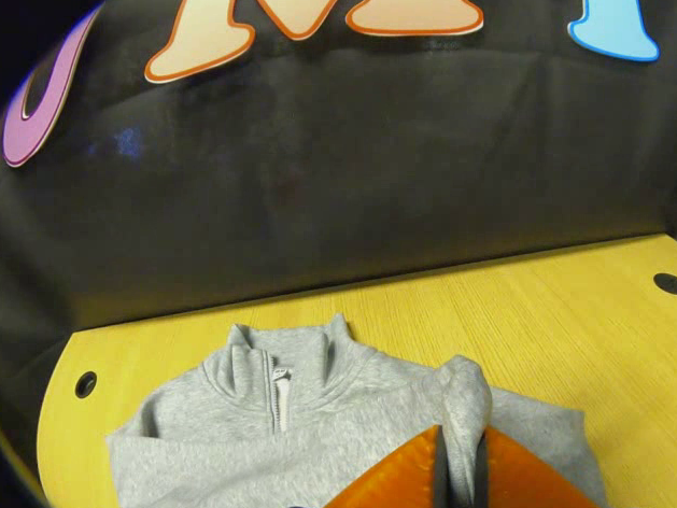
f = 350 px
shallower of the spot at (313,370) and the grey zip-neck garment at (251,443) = The grey zip-neck garment at (251,443).
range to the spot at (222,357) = 31.3 cm.
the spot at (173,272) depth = 40.2 cm.
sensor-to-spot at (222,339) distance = 37.4 cm.
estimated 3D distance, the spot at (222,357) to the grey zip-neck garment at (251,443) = 10.9 cm.
